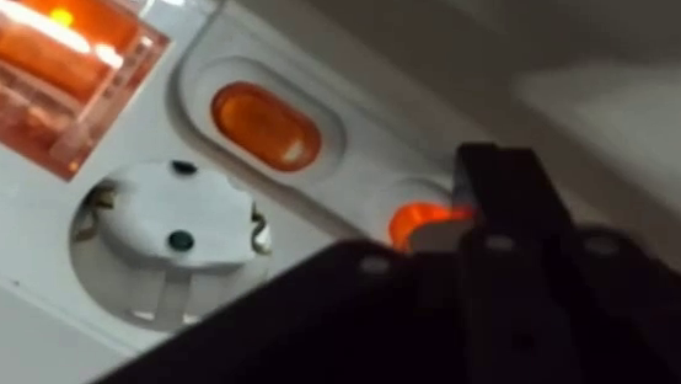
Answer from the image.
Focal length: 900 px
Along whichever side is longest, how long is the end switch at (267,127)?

Around 0.02 meters

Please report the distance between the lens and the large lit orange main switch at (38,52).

Around 0.16 meters

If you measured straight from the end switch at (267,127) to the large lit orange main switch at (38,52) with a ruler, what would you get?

Around 0.04 meters

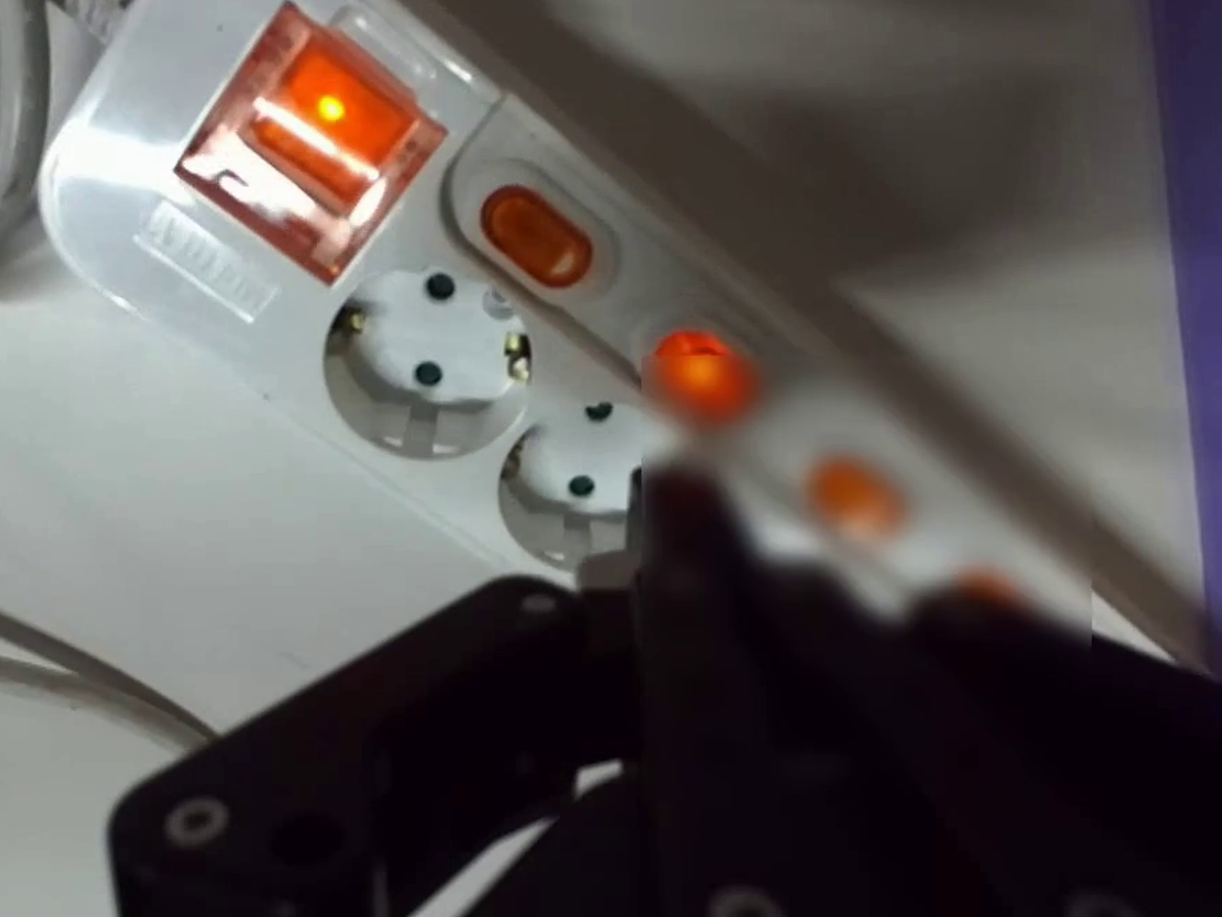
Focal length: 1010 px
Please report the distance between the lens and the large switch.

Around 0.17 meters

